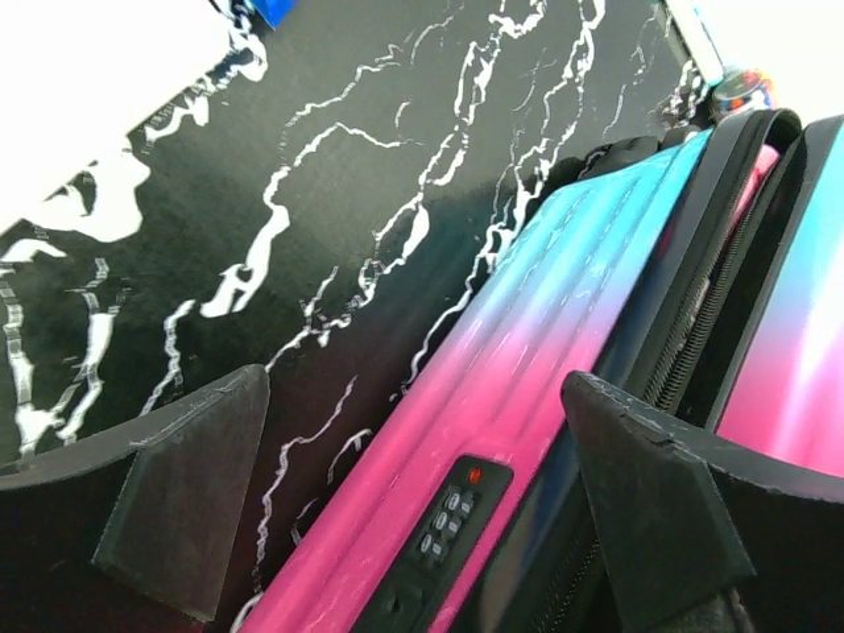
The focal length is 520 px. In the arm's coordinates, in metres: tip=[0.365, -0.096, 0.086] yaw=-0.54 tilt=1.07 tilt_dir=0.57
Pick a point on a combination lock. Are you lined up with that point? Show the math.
Combination lock: at (449, 521)
Spot straight below the gripper: (298, 372)
Offset right in the image ≈ 0.021 m
Offset up in the image ≈ -0.045 m
Image right, in the arm's axes = (cos(yaw), sin(yaw)) = (cos(-0.54), sin(-0.54)) = (0.858, -0.514)
Image up, in the arm's axes = (-sin(yaw), cos(yaw)) = (0.514, 0.858)
Move = offset right * image right + offset up * image up = 0.021 * (0.858, -0.514) + (-0.045) * (0.514, 0.858) = (-0.005, -0.049) m
Goal = tip + move = (0.365, -0.096) + (-0.005, -0.049) = (0.360, -0.145) m
Length of the move = sqrt((-0.005)^2 + (-0.049)^2) = 0.049 m
Lined up (within 0.02 m)? 0.049 >= 0.02, so no
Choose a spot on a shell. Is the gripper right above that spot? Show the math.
Shell: at (554, 303)
Spot straight below the gripper: (298, 372)
Offset right in the image ≈ 0.087 m
Offset up in the image ≈ 0.030 m
Image right, in the arm's axes = (cos(yaw), sin(yaw)) = (cos(-0.54), sin(-0.54)) = (0.858, -0.514)
Image up, in the arm's axes = (-sin(yaw), cos(yaw)) = (0.514, 0.858)
Move = offset right * image right + offset up * image up = 0.087 * (0.858, -0.514) + 0.030 * (0.514, 0.858) = (0.090, -0.019) m
Goal = tip + move = (0.365, -0.096) + (0.090, -0.019) = (0.455, -0.115) m
Length of the move = sqrt(0.090^2 + (-0.019)^2) = 0.092 m
Lined up (within 0.02 m)? 0.092 >= 0.02, so no
